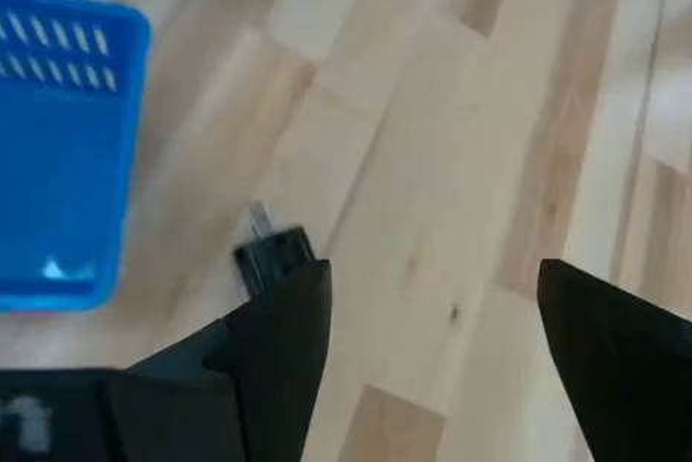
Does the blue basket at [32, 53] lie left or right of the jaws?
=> left
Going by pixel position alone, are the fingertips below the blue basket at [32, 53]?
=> yes
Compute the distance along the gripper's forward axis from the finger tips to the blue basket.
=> roughly 11 cm
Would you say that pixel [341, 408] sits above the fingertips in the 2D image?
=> no
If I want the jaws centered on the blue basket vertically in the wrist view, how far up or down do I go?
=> 4 cm up
